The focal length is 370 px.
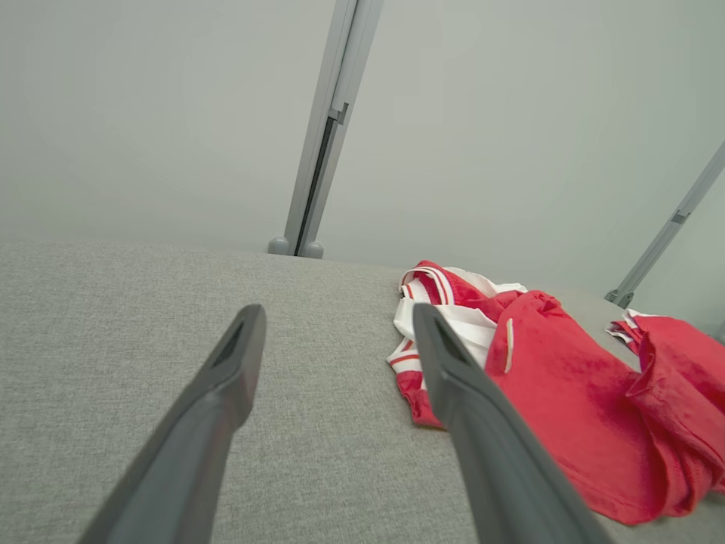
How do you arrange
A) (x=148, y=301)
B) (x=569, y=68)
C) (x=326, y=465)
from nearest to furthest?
(x=326, y=465)
(x=148, y=301)
(x=569, y=68)

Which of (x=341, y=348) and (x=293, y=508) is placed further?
(x=341, y=348)

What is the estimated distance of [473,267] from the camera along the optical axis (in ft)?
3.043

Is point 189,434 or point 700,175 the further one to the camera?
point 700,175

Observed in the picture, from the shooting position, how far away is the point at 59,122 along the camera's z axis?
1.711ft

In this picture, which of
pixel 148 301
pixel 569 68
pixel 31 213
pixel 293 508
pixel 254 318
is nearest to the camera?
pixel 254 318

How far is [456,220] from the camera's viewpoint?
845mm

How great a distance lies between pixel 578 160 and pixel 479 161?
0.258 metres

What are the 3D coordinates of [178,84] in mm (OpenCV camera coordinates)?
(-274, -280, 549)

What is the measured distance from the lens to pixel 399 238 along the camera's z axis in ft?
2.707

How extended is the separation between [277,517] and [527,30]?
0.807 m

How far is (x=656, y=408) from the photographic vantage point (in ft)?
0.776

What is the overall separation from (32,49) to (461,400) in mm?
688

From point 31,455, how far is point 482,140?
79.6 centimetres

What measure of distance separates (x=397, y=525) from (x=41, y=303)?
257mm

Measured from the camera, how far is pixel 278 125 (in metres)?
0.626

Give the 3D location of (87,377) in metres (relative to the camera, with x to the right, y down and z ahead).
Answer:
(-0.149, 0.057, 0.191)

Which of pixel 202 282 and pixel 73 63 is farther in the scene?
pixel 73 63

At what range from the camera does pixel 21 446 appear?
0.496ft

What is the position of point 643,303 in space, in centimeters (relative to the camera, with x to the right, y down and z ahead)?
(90.1, 10.1, 120.6)

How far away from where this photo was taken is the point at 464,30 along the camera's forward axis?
0.640m

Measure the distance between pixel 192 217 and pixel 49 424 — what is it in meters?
0.548

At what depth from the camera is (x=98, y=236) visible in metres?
0.623
